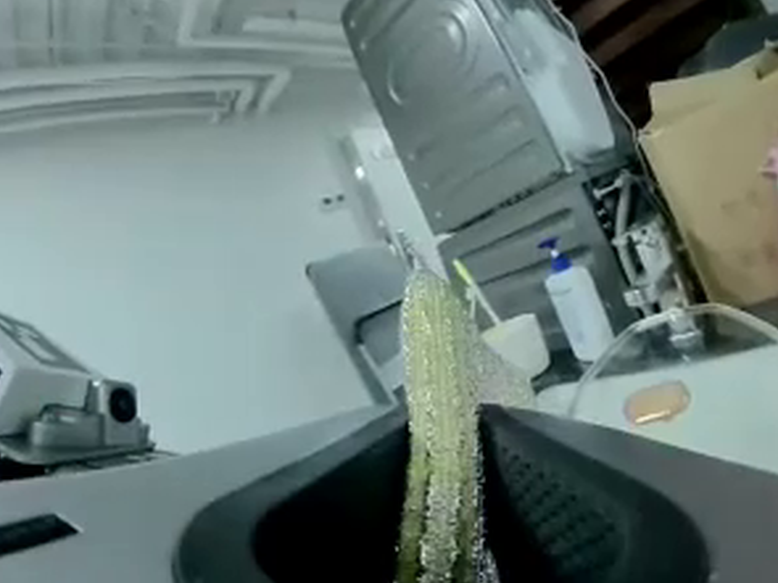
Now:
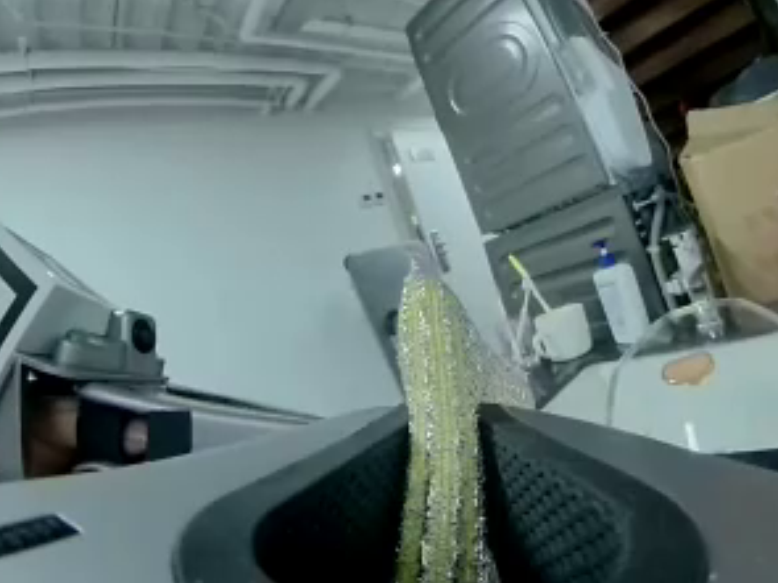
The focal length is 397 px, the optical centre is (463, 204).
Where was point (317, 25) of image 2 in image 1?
[260, 22]
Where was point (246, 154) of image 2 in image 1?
[196, 165]
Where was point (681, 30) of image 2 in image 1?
[642, 4]
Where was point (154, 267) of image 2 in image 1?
[109, 294]
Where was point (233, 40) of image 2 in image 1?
[173, 46]
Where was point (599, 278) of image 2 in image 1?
[553, 284]
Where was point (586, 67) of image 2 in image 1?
[535, 43]
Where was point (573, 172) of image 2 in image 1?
[525, 161]
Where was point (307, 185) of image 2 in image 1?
[262, 193]
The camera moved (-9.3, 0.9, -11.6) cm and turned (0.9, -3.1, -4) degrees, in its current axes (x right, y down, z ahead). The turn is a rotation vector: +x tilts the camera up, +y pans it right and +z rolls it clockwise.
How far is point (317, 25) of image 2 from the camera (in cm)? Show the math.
Same point in image 1: (260, 22)
Lens distortion: too large to triangulate
Depth: about 200.6 cm
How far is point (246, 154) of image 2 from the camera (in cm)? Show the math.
Same point in image 1: (196, 165)
Lens distortion: too large to triangulate
Depth: about 231.3 cm
